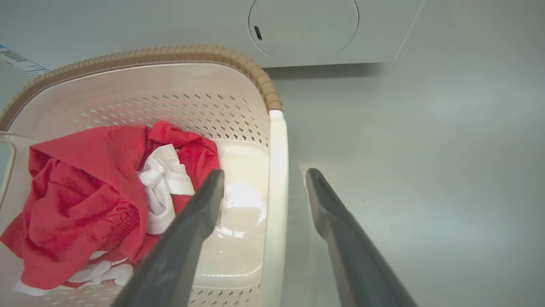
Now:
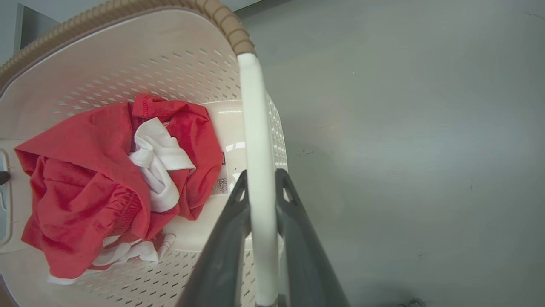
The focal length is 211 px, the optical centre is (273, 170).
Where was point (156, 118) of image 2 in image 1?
moved
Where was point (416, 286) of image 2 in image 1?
out of view
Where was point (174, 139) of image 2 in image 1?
moved
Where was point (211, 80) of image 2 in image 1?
moved
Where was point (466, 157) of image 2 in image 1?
out of view
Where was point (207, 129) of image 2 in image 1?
moved
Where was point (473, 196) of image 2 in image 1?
out of view
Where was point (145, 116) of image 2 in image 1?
moved
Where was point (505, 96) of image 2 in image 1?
out of view
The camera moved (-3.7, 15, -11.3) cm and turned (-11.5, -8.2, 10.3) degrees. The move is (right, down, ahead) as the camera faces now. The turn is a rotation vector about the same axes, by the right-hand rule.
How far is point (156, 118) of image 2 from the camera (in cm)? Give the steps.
Match in image 1: it moved, so can't triangulate
Estimated depth ~ 22.1 cm
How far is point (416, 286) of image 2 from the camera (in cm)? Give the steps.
Match in image 1: out of view, so can't triangulate
Estimated depth ~ 29.3 cm
